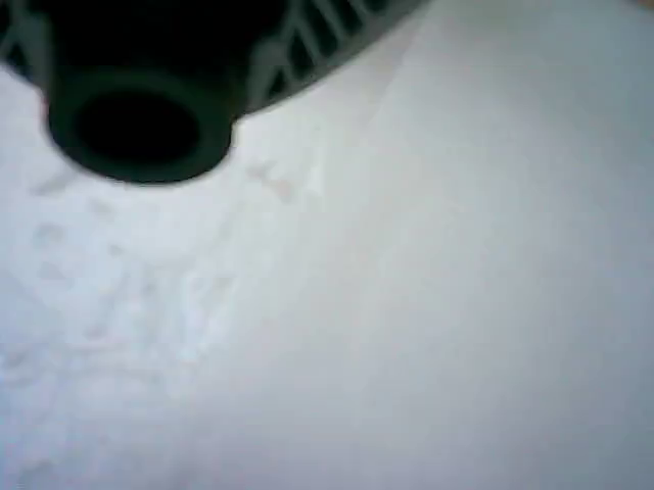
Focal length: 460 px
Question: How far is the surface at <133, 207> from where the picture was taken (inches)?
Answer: 8.1 inches

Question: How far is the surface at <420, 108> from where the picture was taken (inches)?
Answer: 7.6 inches

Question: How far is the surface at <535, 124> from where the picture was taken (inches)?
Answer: 7.7 inches

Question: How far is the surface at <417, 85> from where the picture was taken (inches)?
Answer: 7.5 inches

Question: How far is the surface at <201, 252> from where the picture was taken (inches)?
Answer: 8.4 inches

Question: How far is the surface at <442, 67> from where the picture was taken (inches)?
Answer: 7.4 inches

